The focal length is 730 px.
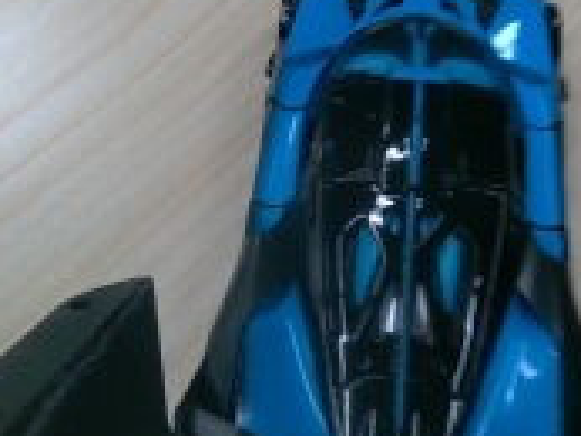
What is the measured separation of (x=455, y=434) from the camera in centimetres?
11.2

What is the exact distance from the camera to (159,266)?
0.544 ft

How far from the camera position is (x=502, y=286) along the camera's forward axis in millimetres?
126

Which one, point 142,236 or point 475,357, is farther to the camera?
point 142,236

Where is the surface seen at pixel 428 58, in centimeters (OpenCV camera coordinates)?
(2.9, -3.3, 15.3)

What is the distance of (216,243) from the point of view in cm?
16.8

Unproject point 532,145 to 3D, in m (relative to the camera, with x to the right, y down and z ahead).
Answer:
(0.050, -0.015, 0.147)

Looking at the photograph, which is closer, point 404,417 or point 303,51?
point 404,417

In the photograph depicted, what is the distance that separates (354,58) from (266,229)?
4.4 centimetres

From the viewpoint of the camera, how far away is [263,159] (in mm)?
152

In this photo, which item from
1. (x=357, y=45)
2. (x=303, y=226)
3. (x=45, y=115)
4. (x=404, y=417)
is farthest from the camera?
(x=45, y=115)

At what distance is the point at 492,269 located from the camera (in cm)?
12.7

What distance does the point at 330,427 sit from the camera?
11.5cm

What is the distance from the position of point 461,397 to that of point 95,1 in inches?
6.26

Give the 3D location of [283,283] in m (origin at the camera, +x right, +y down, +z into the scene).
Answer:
(-0.001, 0.012, 0.130)

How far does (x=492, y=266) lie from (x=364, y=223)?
0.024 meters

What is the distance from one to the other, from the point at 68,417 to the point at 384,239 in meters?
0.071

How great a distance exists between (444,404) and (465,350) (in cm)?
1.0

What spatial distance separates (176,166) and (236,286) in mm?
58

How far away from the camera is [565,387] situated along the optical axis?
0.376ft

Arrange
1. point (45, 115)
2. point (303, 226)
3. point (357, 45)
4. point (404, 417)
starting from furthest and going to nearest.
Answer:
point (45, 115) > point (357, 45) > point (303, 226) > point (404, 417)

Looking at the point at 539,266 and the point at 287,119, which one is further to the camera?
the point at 287,119

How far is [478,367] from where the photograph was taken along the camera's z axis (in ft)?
0.386
